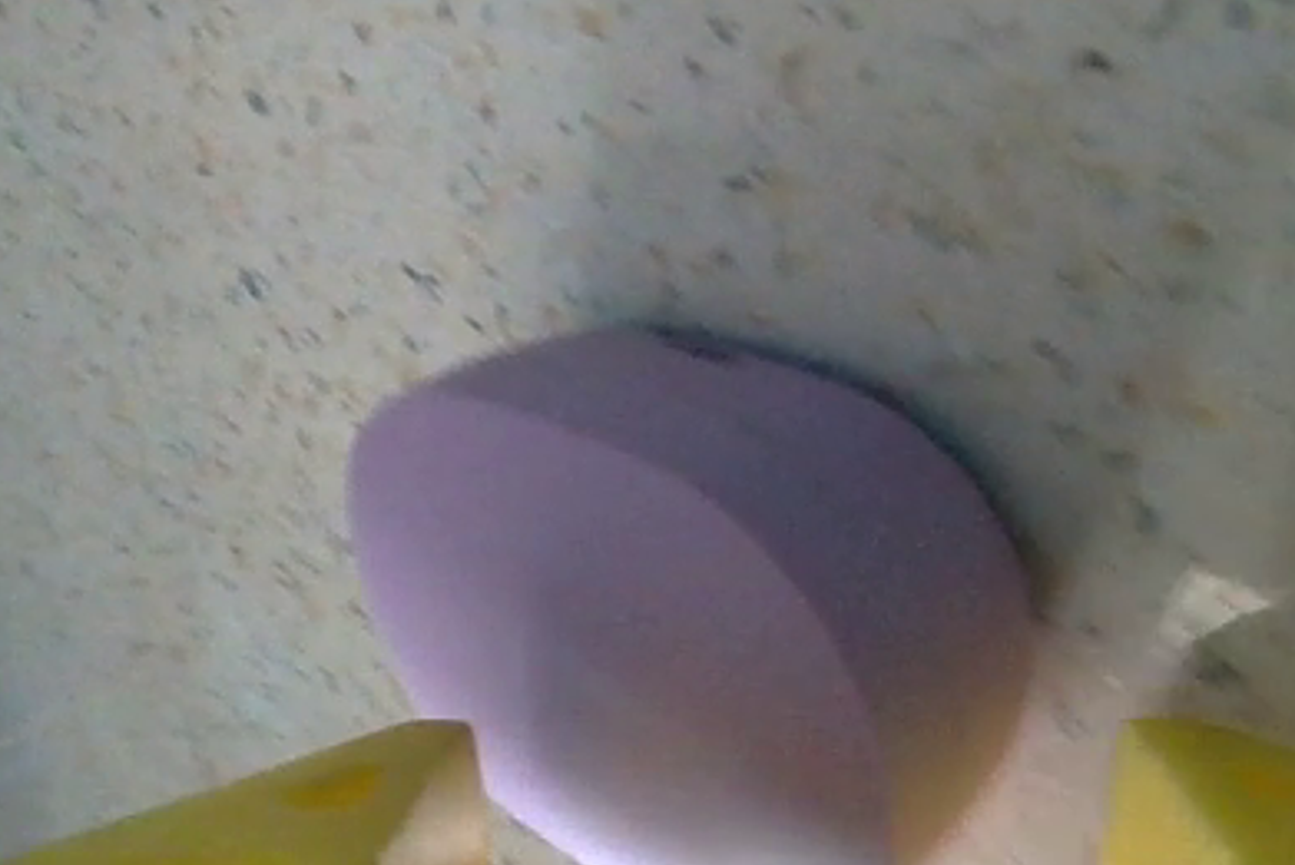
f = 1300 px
width of the smooth purple oval case - 5.5cm
depth at the smooth purple oval case - 8.9cm
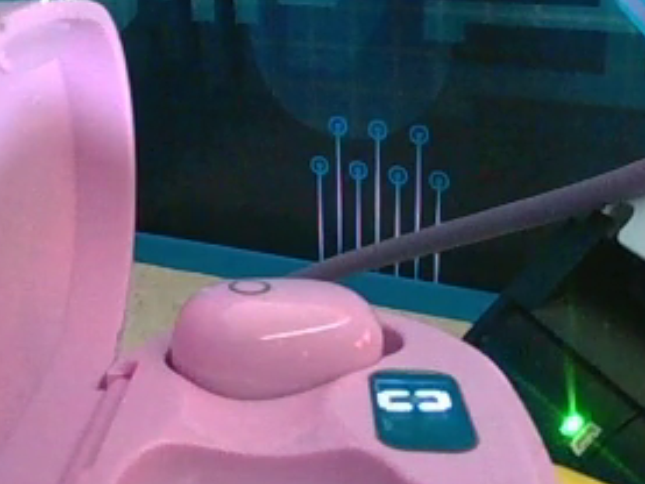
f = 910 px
width of the earbud - 1.1cm
depth at the earbud - 7.8cm
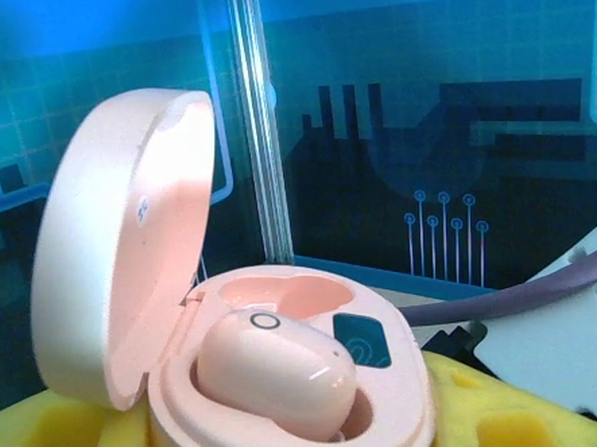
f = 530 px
width of the pink earbud - 1.3cm
depth at the pink earbud - 6.7cm
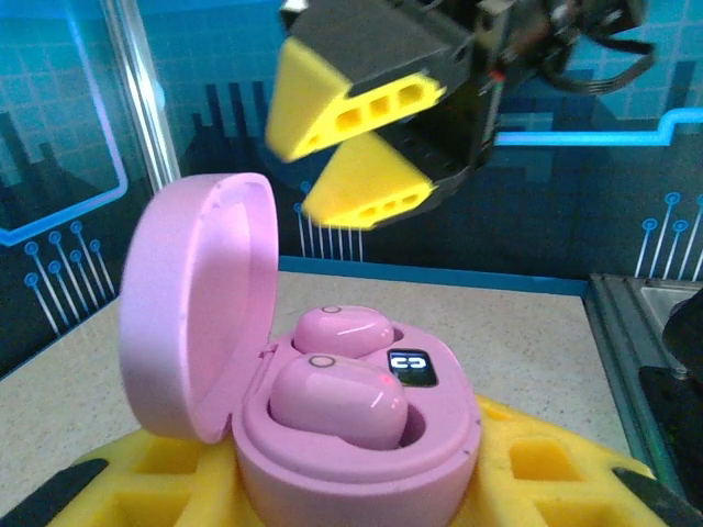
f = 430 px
depth at the earbud near (349, 400) - 5.7cm
